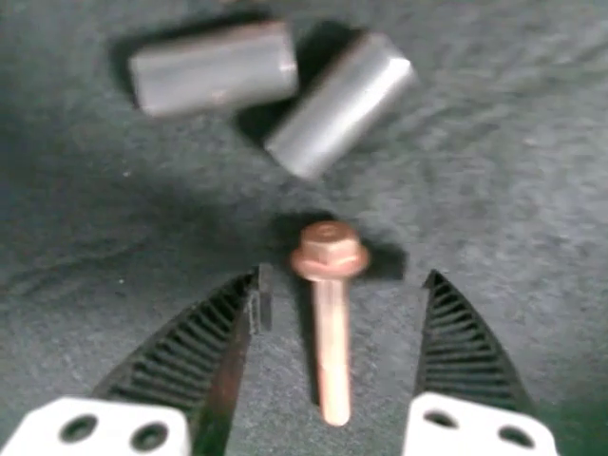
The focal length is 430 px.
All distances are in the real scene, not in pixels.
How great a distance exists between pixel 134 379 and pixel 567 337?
0.13 meters

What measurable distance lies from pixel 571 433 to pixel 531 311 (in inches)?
2.25

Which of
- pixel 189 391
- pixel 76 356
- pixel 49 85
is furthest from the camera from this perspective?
pixel 76 356

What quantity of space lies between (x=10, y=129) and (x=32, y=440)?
0.274 ft

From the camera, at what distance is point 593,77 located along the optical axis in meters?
0.11

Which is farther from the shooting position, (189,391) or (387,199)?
(387,199)

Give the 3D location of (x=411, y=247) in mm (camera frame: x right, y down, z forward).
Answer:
(31, 6, 125)

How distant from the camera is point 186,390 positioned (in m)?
0.09

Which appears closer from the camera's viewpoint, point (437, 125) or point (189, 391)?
point (189, 391)

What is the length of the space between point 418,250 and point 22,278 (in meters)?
0.12

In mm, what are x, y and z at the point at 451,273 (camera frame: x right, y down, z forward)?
(44, 14, 128)

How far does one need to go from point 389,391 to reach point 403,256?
0.168 ft

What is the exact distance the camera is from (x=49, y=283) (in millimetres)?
133

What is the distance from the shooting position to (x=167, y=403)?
0.08m

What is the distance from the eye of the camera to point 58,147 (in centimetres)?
11.6

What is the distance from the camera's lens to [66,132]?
0.12 metres

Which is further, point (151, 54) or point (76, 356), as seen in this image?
point (76, 356)

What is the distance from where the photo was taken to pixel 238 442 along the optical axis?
0.520 ft

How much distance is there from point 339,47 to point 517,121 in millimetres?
49

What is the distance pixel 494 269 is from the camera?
12.7 cm

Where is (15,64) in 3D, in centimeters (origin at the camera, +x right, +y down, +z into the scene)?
(-7.3, -4.1, 10.8)

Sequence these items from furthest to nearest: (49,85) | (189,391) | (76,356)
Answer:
(76,356), (49,85), (189,391)

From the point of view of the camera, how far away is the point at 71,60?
10.8 centimetres
